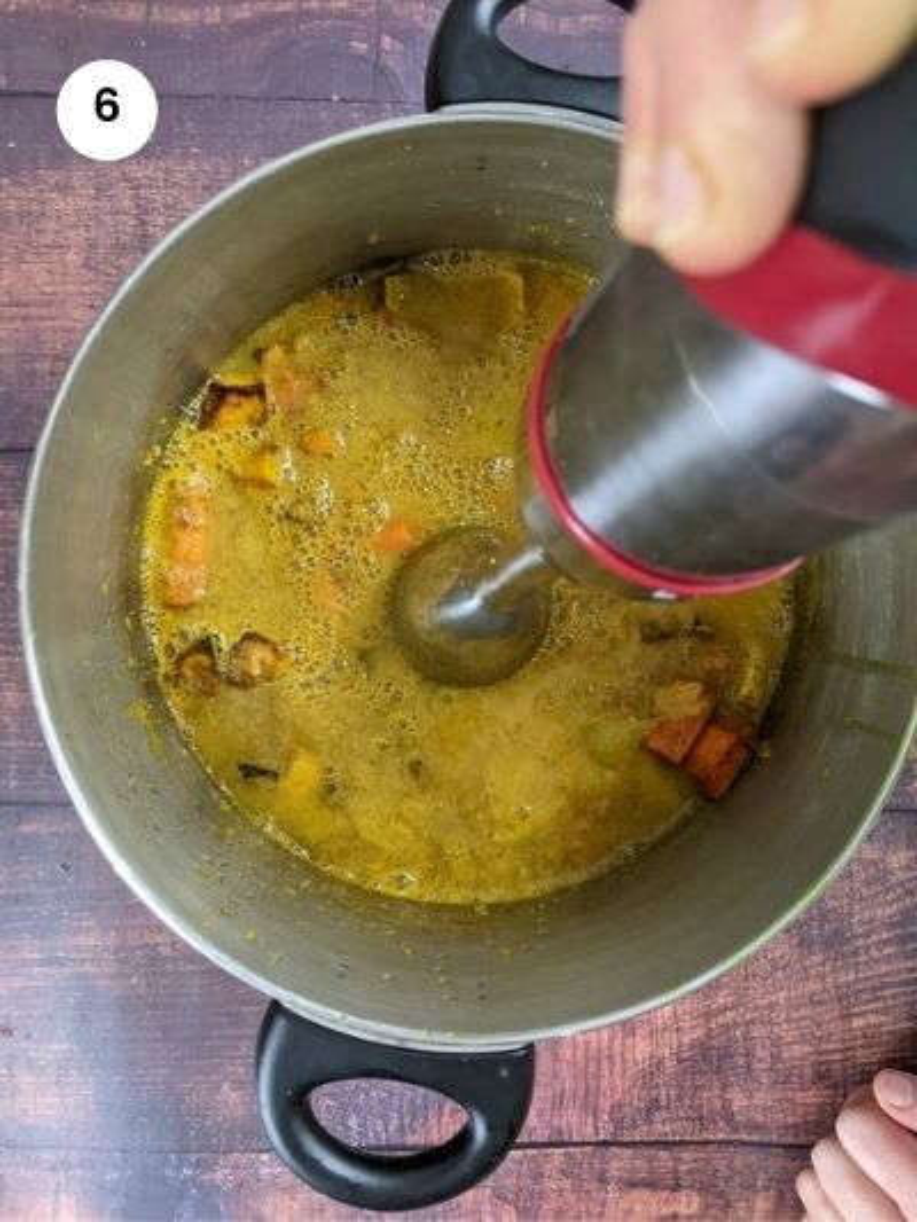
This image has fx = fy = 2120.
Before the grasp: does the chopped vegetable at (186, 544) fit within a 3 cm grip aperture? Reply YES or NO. YES
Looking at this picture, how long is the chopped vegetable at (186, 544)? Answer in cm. 4.2 cm
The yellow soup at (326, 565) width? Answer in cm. 20.4 cm
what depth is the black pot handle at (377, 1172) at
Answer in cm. 60.9 cm
